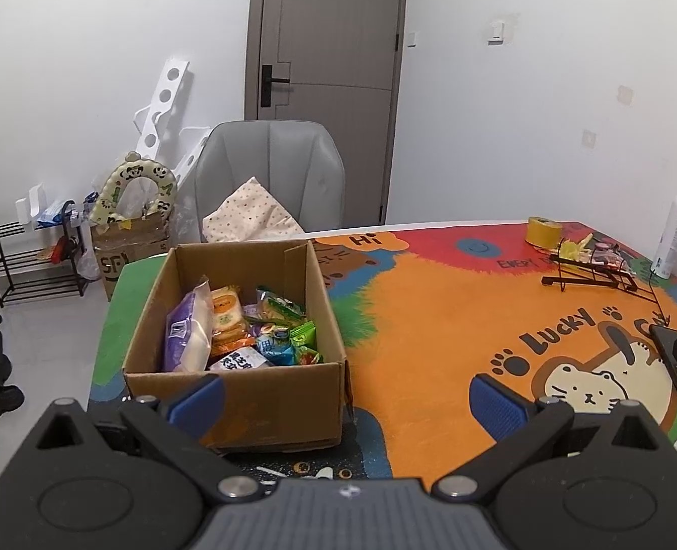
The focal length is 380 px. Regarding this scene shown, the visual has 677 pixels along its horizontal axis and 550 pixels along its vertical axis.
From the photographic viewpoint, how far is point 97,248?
1.527 meters

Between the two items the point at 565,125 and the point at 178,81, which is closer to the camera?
the point at 565,125

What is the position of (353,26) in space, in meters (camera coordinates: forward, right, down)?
(1.758, 0.075, -1.386)

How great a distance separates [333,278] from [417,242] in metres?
0.221

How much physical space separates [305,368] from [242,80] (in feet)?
6.257

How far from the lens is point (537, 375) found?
0.374m

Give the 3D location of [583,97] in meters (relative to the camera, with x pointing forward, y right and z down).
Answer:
(0.901, 0.764, -0.571)

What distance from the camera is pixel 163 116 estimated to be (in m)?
1.596

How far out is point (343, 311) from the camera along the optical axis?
47.7cm

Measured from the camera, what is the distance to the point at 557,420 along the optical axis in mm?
79

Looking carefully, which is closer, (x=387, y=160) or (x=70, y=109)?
(x=70, y=109)

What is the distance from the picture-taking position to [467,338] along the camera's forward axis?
43.6cm

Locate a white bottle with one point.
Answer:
(674, 234)

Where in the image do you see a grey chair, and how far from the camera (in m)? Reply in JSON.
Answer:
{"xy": [271, 178], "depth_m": 1.179}

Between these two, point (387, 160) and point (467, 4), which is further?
point (387, 160)

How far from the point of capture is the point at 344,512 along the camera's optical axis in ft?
0.172

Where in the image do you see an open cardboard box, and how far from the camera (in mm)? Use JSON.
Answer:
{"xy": [251, 394], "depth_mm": 234}

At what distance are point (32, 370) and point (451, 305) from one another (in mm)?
1706

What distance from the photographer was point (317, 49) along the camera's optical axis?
176.8 cm

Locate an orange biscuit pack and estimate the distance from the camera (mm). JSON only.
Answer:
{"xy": [226, 309], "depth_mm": 360}

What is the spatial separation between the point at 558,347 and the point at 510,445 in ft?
1.409

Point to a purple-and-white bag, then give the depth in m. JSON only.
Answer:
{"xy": [186, 329], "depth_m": 0.312}
